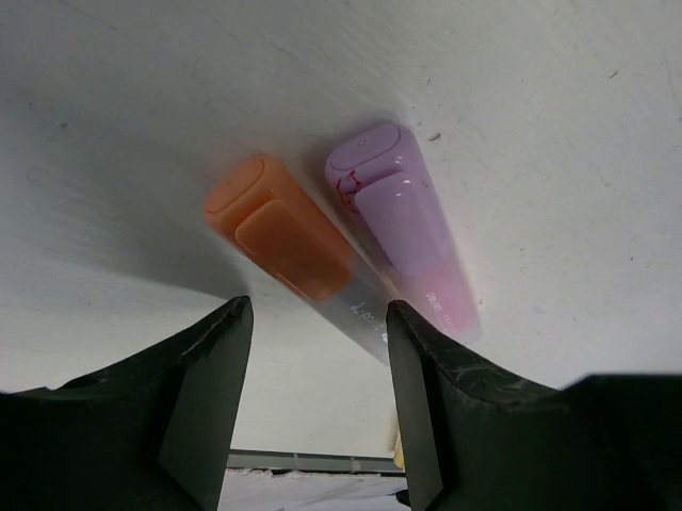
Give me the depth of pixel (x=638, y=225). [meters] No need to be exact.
0.16
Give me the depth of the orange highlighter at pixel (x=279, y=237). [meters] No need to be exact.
0.11
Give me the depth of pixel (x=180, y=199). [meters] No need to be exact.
0.11
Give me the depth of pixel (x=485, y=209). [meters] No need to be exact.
0.14
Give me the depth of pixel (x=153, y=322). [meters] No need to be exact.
0.16
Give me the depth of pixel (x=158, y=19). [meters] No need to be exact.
0.08
